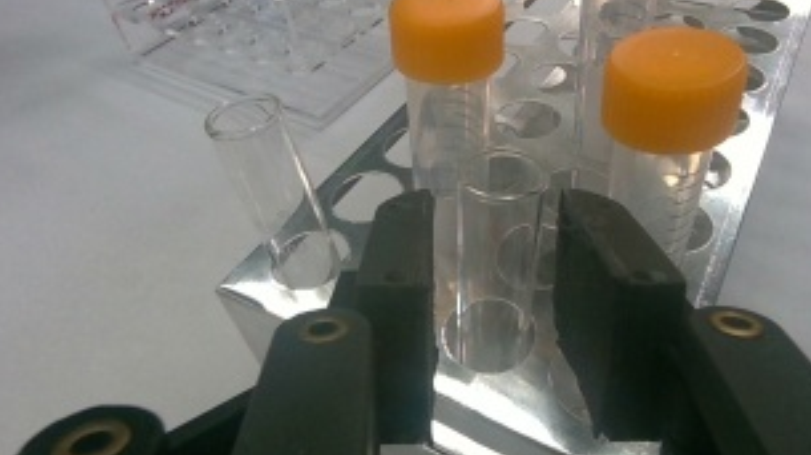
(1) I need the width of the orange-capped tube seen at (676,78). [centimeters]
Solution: 1.7
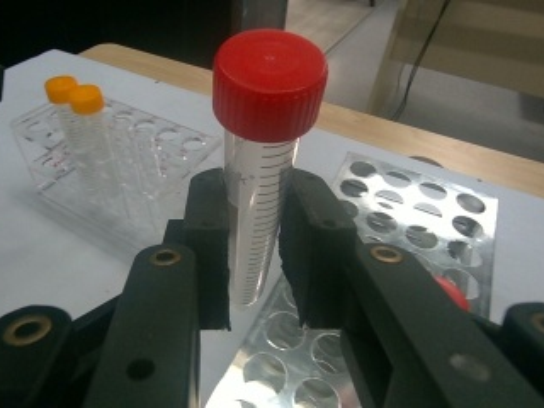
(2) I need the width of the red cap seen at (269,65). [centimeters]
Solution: 1.7
